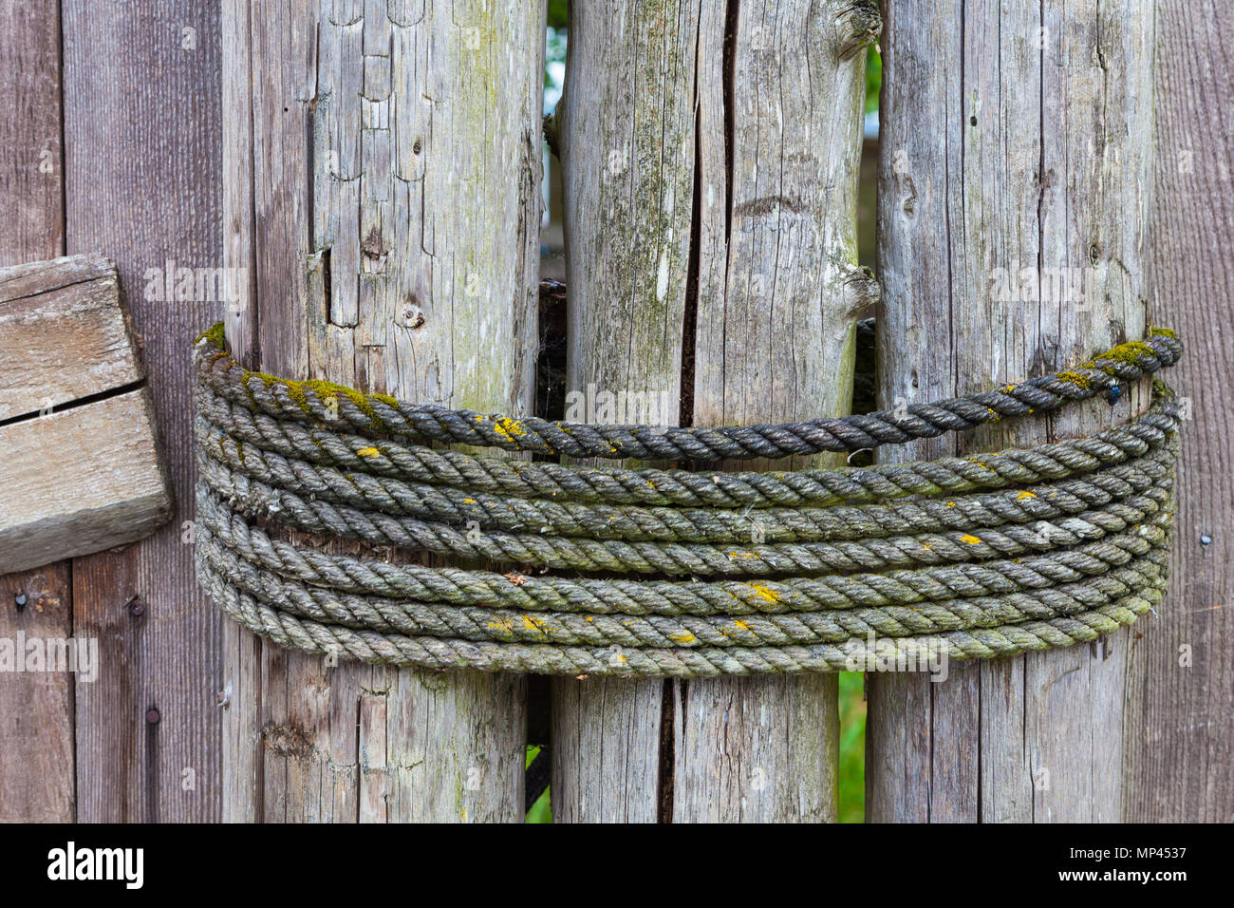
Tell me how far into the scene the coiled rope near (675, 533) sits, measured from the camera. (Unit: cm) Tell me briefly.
Relative to the camera, the coiled rope near (675, 533) sits at a depth of 64.5 cm.

